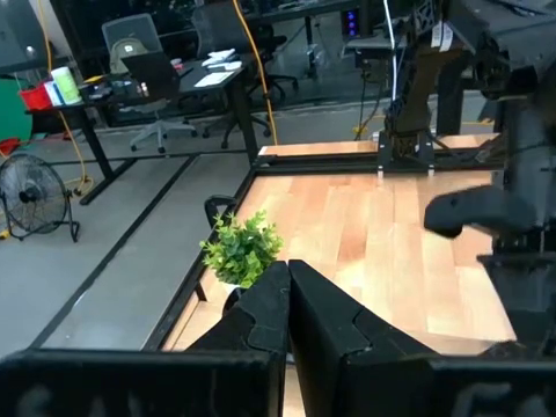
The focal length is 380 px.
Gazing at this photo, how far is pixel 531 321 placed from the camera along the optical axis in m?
0.28

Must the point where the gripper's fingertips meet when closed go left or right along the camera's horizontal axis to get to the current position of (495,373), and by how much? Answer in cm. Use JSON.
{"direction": "right", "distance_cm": 1.8}

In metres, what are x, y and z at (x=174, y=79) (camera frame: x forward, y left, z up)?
(2.136, 0.603, 0.747)

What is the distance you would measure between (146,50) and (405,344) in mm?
3103

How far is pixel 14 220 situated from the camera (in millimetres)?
2116

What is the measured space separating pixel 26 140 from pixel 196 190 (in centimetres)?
221.3

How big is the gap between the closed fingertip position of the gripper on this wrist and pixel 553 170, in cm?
25.0

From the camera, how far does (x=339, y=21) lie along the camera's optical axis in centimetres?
348.0

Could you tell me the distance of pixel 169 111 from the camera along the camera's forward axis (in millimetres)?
3495

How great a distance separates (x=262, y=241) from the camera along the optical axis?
0.54m

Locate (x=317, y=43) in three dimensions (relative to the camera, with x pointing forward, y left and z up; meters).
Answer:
(3.540, -0.366, 1.541)

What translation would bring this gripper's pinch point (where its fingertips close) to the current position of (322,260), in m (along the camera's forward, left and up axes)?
(0.541, -0.073, -0.068)

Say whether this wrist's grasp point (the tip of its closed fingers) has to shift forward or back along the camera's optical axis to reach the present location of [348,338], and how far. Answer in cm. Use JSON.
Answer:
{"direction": "back", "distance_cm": 4.7}

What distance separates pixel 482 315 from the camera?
51.7 centimetres

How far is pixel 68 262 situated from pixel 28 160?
704 mm

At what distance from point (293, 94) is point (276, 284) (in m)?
3.70

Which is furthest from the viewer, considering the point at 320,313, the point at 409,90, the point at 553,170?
the point at 409,90

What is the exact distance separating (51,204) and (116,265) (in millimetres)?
686

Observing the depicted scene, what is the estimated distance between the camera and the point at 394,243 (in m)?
0.66

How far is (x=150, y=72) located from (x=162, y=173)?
30.12 inches

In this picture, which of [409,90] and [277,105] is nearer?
[409,90]

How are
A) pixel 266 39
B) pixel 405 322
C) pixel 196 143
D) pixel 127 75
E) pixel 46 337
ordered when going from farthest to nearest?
pixel 266 39
pixel 196 143
pixel 127 75
pixel 46 337
pixel 405 322

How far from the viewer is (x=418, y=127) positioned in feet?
2.62

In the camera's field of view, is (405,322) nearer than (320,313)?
No

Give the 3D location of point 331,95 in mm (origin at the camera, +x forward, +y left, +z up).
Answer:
(3463, -483, 1028)

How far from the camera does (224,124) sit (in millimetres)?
3280

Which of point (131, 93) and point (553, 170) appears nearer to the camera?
point (553, 170)
